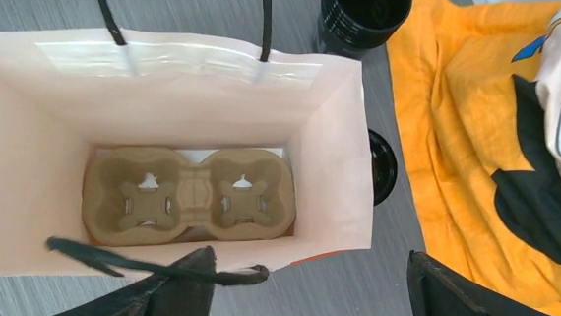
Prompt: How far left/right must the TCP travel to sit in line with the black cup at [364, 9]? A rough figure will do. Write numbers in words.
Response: Right: two inches

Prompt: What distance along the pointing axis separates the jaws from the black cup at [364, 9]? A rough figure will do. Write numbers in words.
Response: Sixteen inches

